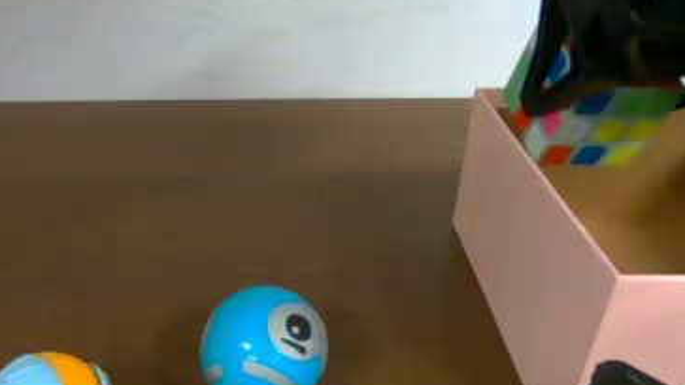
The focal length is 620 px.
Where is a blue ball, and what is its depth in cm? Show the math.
Pixel: (267, 333)
Opposite edges: (207, 321), (317, 376)
Size in the image = √((317 - 207)² + (376 - 321)²) = 123 px
Real size ≈ 5.4 cm
Depth = focal length × real size / size in the image = 620 × 5.4 / 123 = 27.2 cm
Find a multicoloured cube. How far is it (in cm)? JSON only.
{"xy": [597, 133], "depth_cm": 32.5}
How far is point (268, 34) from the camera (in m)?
0.588
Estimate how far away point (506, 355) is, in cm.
32.5
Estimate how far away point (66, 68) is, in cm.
59.4
